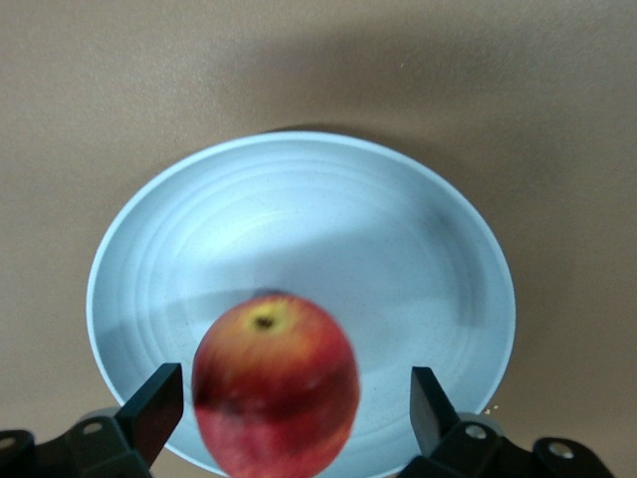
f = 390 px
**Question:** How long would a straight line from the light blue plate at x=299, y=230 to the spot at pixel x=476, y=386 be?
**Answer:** 120 mm

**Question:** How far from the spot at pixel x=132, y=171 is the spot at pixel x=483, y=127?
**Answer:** 162 mm

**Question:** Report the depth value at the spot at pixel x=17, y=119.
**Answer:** 172 mm

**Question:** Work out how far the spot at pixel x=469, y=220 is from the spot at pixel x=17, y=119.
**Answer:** 206 mm

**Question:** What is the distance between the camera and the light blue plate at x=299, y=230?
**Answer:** 187 mm

